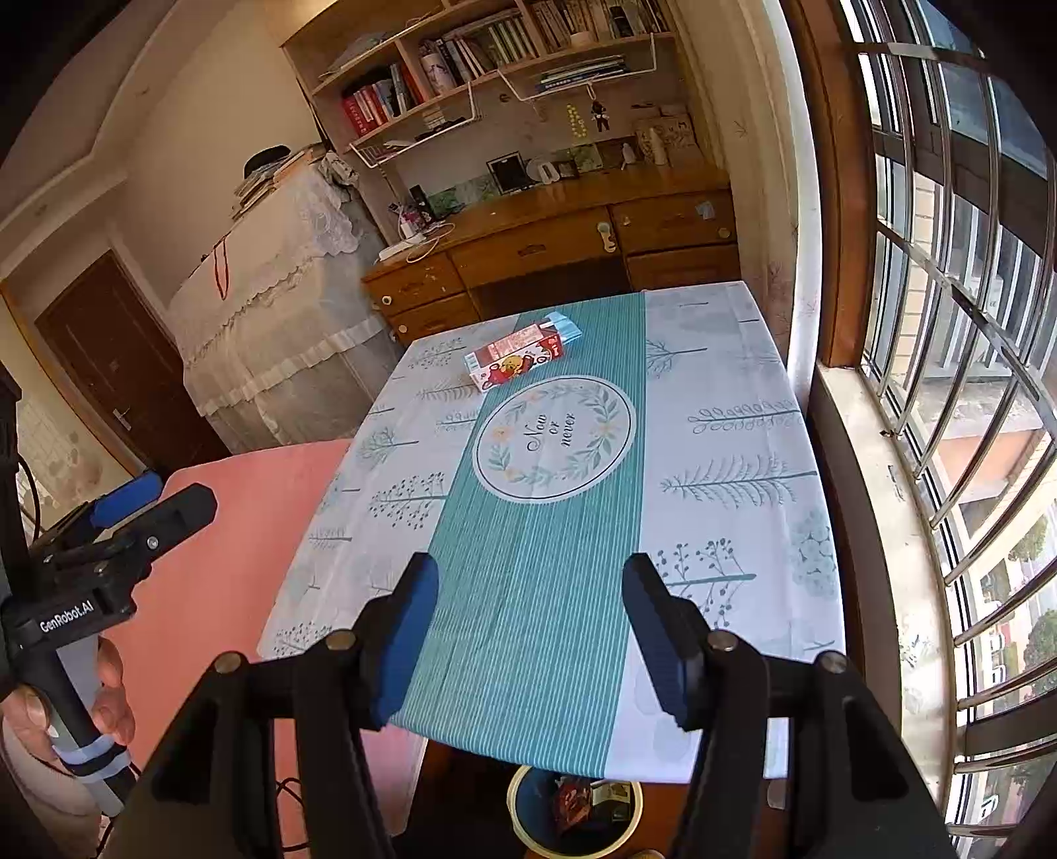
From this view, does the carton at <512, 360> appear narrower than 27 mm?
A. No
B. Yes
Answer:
A
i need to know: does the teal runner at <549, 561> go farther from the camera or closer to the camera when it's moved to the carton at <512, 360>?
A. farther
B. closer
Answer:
A
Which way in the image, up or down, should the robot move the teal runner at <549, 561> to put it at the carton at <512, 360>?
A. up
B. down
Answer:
A
